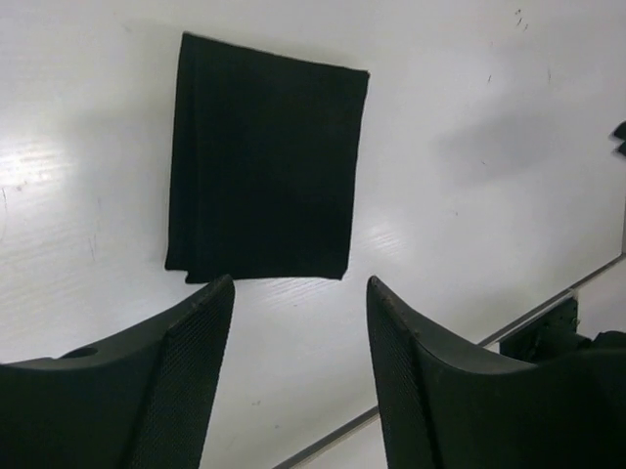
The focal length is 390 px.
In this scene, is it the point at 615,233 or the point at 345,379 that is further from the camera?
the point at 615,233

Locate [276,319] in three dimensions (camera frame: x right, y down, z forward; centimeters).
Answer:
(-3.4, 7.6, 36.1)

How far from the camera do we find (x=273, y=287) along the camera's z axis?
13.91 inches

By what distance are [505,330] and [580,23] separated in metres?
0.43

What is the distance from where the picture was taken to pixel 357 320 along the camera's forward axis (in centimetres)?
41.1

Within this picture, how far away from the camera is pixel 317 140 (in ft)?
1.11

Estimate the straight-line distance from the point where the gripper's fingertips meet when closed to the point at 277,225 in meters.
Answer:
0.19

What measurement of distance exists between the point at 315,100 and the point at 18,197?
232 mm

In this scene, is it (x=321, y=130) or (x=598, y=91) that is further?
(x=598, y=91)

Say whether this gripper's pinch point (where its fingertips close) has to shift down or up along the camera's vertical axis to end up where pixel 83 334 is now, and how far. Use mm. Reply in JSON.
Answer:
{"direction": "down", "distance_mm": 55}

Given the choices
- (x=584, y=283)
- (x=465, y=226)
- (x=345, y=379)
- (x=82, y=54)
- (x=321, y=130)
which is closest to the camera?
(x=82, y=54)

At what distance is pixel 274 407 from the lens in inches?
14.92

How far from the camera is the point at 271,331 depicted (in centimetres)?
36.1

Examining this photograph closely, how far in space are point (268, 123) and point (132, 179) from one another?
113mm

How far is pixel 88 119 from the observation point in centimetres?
26.0

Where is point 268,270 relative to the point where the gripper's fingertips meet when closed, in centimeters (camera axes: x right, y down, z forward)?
(-3.3, 1.2, 19.0)

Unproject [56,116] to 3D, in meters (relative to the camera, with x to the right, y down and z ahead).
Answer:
(-0.169, -0.080, 0.251)

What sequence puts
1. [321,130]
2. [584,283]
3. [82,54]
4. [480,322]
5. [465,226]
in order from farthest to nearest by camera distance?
[584,283] → [480,322] → [465,226] → [321,130] → [82,54]

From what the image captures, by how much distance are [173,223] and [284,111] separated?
12.8 centimetres

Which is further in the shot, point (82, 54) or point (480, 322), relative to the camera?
point (480, 322)

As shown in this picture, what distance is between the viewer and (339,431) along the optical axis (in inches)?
16.83

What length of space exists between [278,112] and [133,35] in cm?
11.6

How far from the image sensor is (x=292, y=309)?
1.209 feet

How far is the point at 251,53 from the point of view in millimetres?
298

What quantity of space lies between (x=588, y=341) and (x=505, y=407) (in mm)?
628

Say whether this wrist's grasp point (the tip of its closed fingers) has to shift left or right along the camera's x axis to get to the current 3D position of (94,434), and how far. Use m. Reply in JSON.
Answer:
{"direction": "left", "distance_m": 0.028}

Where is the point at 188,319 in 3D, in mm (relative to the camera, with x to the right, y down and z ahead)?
(-32, 21, 98)
